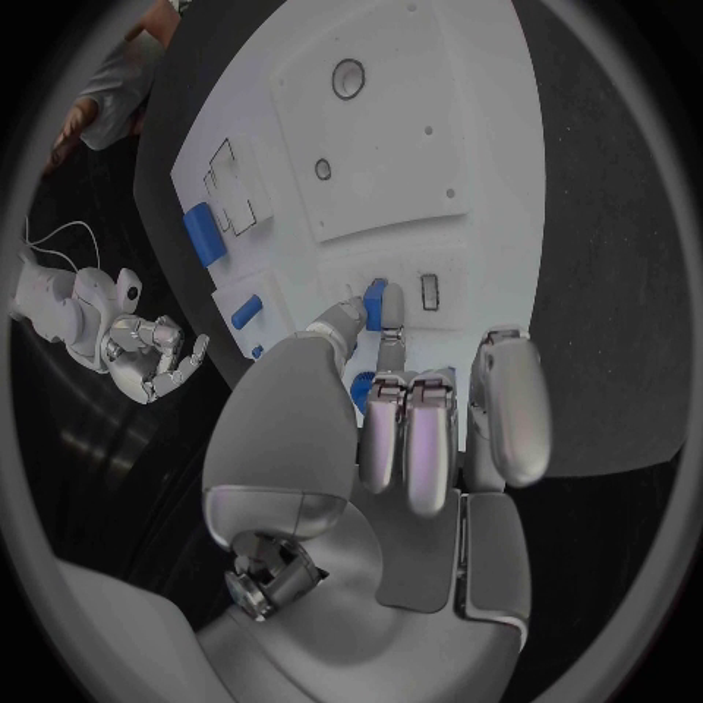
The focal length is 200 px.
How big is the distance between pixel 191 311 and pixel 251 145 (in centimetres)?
36.2

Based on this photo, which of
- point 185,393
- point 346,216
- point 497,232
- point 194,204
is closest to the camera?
point 497,232

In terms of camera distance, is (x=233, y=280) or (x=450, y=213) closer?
(x=450, y=213)

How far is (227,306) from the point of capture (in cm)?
23.8

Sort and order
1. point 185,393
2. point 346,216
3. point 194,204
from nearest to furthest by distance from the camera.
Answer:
point 346,216
point 194,204
point 185,393

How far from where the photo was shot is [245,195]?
0.443 feet

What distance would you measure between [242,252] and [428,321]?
0.653ft

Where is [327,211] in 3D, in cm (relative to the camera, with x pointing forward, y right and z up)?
(12.8, -2.0, 7.8)

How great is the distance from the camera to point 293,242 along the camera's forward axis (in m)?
0.16

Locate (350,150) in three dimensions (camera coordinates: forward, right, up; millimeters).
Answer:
(99, -3, 97)

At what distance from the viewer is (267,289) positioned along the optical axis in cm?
19.0

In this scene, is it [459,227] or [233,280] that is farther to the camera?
[233,280]

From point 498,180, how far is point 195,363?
0.39 meters

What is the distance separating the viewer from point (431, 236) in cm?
11.6

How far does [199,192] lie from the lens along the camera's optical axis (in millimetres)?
169

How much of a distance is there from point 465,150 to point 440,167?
1.7 centimetres

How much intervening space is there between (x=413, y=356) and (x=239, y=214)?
18.7 centimetres

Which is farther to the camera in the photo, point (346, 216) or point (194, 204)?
point (194, 204)

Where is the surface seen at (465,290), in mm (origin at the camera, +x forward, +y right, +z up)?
(118, 71, 31)

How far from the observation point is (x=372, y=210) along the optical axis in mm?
115

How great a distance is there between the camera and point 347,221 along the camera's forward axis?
0.413 feet

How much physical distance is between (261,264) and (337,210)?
0.360ft

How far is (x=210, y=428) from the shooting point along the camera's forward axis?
3.035ft
